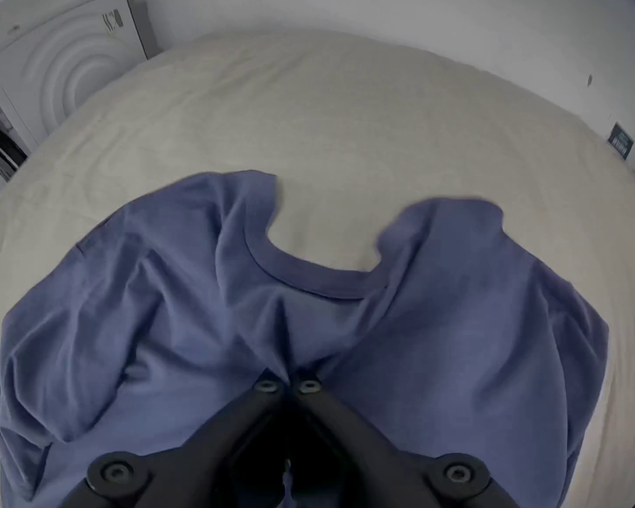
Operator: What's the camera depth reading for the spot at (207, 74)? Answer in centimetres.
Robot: 31.2
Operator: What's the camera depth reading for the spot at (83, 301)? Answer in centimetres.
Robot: 10.8
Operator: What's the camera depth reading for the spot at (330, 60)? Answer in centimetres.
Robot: 33.8
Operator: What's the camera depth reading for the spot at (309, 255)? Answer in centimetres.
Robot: 14.0
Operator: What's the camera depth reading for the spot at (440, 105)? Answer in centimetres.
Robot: 25.9
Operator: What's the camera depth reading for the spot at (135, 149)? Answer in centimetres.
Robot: 20.0
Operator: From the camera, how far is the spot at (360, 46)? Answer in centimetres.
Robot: 42.3
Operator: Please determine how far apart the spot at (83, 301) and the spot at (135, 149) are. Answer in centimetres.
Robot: 17.6
